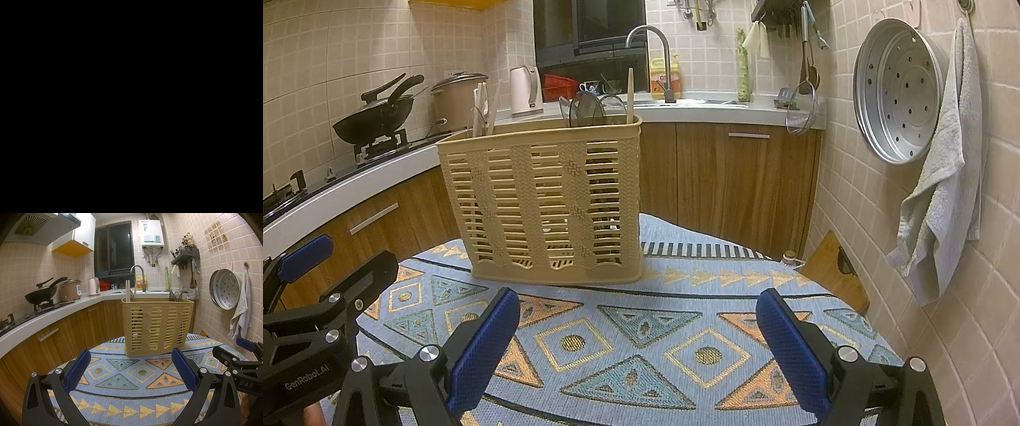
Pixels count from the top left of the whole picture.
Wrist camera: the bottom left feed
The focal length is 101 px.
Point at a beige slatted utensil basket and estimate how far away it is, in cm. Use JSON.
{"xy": [157, 327], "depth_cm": 23.8}
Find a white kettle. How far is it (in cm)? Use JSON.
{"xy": [94, 287], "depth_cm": 116.2}
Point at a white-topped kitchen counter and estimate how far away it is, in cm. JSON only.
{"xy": [49, 315], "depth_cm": 37.0}
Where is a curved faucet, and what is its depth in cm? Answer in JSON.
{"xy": [143, 278], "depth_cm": 130.9}
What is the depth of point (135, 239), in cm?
123.6
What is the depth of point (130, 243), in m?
1.309
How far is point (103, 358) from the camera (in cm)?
25.5
